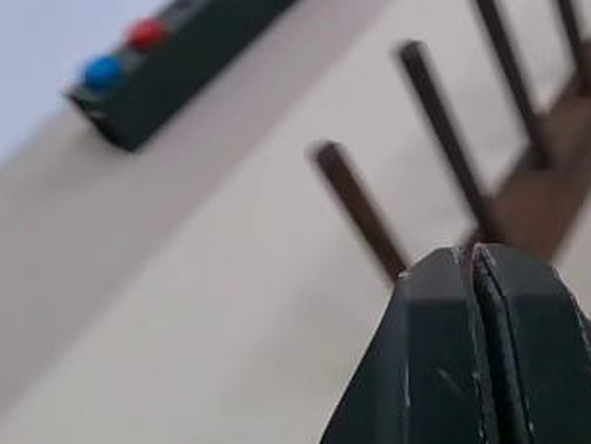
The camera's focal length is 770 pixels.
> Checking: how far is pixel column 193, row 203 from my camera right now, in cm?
approx. 38.7 cm
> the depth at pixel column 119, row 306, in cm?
approx. 35.1 cm
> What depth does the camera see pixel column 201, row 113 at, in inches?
approx. 18.0 in
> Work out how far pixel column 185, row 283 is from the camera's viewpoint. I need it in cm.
approx. 33.9 cm
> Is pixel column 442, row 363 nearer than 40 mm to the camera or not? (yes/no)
no
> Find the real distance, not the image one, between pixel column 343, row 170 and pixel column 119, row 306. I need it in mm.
approx. 185 mm
